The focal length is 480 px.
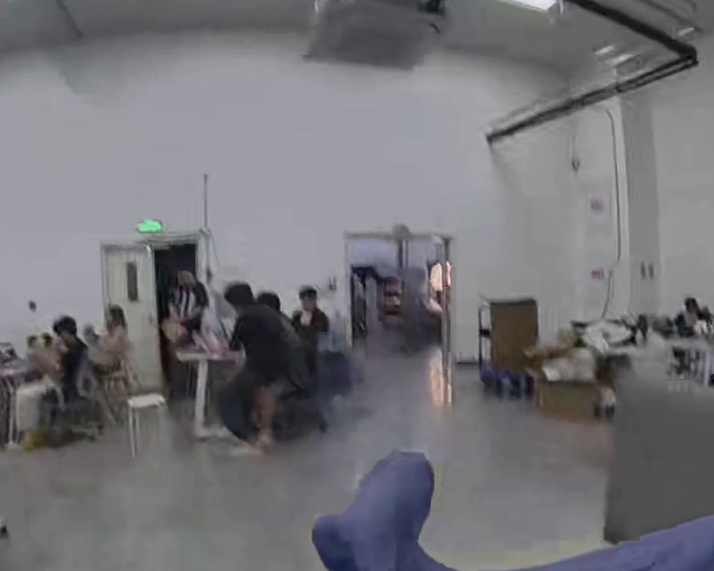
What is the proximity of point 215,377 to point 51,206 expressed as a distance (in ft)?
13.885

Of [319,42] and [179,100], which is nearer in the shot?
[319,42]

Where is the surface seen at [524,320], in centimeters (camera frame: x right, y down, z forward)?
(196.2, 37.3, 540.8)

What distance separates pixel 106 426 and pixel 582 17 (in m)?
8.040

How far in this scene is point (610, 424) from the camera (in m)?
4.043

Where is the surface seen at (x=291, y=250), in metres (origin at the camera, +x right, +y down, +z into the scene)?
(-0.933, -0.506, 6.848)

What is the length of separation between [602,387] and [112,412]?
199.67 inches

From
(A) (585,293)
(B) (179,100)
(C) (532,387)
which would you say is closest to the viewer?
(C) (532,387)

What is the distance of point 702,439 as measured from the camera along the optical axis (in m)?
0.880

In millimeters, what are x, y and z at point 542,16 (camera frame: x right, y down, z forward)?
(2614, -4067, 6142)

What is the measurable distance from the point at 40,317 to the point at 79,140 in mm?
2572

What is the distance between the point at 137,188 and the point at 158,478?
4.606m

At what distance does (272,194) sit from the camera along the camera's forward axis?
268.04 inches

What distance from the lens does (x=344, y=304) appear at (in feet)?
22.983

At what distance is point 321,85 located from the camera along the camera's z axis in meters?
7.020

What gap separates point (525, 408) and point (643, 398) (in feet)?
13.166

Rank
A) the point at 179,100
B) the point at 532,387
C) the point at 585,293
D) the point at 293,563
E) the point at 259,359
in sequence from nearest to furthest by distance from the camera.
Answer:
1. the point at 293,563
2. the point at 259,359
3. the point at 532,387
4. the point at 179,100
5. the point at 585,293

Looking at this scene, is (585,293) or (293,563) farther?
(585,293)

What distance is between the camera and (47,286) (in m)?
5.916

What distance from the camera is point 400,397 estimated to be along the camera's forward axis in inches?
214.98

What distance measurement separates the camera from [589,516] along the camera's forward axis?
2331 millimetres

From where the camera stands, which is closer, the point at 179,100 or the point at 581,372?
the point at 581,372

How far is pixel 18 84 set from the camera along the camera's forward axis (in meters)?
5.851
